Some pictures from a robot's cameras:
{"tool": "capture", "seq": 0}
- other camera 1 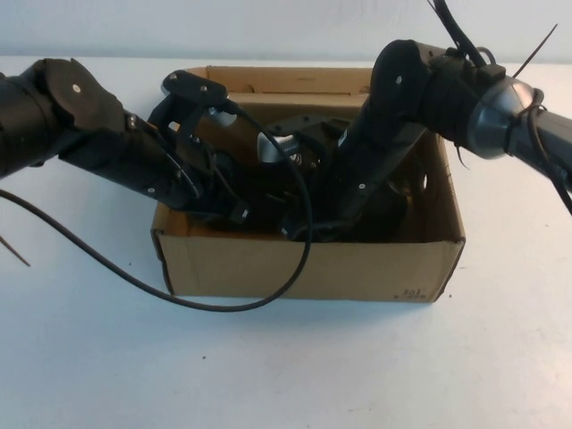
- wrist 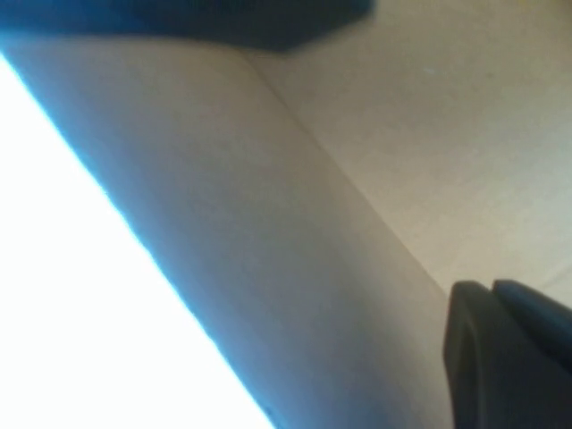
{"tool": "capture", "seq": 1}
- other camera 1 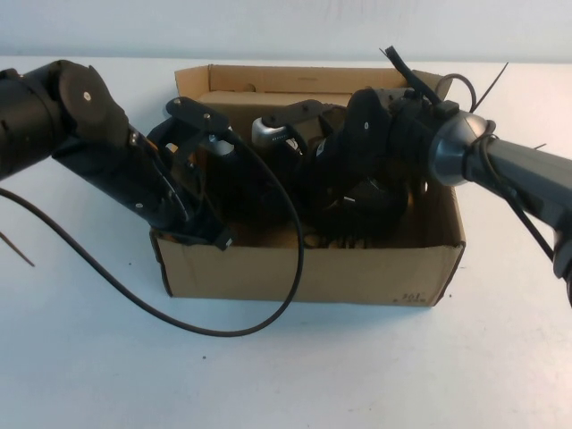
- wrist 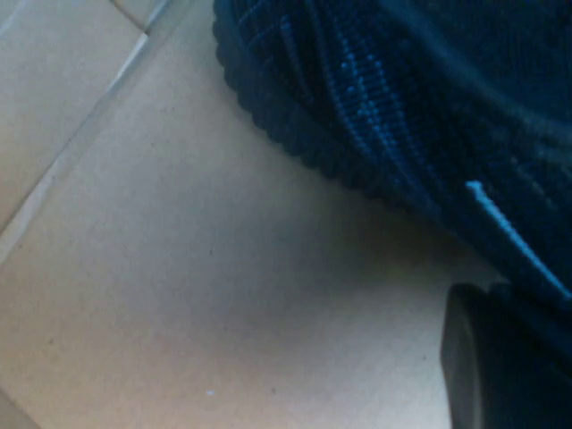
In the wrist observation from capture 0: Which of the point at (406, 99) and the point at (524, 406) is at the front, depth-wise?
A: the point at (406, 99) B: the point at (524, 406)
B: the point at (524, 406)
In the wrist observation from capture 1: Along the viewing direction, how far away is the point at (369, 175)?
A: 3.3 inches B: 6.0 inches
B: 6.0 inches
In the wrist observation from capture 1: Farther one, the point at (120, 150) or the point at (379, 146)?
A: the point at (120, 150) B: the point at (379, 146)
A: the point at (120, 150)
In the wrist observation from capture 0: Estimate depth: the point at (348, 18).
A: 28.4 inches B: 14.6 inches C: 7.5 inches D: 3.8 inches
C: 7.5 inches
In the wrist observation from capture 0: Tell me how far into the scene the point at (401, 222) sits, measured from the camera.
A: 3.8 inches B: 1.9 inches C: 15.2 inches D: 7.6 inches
D: 7.6 inches
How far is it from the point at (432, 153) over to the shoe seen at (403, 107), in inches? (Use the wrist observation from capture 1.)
0.5 inches
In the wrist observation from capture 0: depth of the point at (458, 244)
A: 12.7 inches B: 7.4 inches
B: 7.4 inches
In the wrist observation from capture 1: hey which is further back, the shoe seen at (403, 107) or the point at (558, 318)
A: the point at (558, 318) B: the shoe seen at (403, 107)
B: the shoe seen at (403, 107)
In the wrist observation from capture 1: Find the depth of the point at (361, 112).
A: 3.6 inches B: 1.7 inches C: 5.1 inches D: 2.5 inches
C: 5.1 inches
